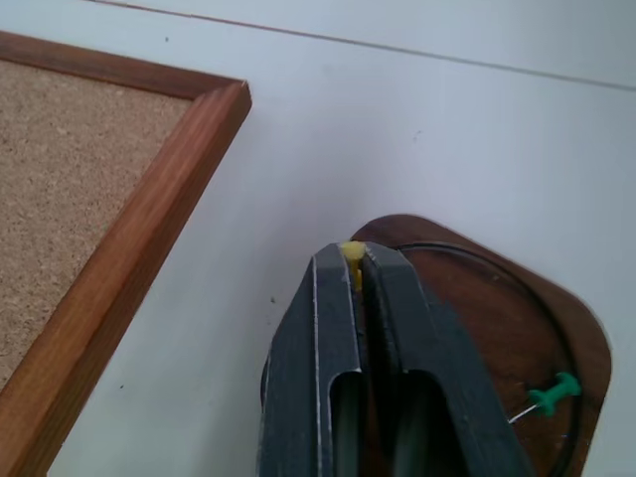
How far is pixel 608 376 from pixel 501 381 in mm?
36

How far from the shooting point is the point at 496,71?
205mm

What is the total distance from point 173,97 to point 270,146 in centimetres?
5.5

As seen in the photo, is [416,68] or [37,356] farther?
[416,68]

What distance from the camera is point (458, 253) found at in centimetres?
14.3

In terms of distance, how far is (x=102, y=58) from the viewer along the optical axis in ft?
0.666

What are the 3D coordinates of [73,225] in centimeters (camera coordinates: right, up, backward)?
(-9.4, 0.5, -15.3)

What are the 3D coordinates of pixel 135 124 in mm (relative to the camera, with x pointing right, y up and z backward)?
(-82, 53, -181)

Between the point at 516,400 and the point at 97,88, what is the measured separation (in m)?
0.223

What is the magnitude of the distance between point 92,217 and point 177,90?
74mm

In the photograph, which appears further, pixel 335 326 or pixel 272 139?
pixel 272 139

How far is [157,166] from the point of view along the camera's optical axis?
0.536 ft

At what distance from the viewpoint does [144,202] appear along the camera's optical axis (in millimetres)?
154

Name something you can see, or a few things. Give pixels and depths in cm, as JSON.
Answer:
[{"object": "tray", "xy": [518, 298], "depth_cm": 13.4}, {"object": "yellow pin", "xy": [351, 252], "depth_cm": 9.3}]

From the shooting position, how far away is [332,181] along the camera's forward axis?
17.0cm

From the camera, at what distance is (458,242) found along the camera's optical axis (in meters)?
0.150

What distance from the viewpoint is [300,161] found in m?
0.176

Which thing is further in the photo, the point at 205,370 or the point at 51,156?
the point at 51,156
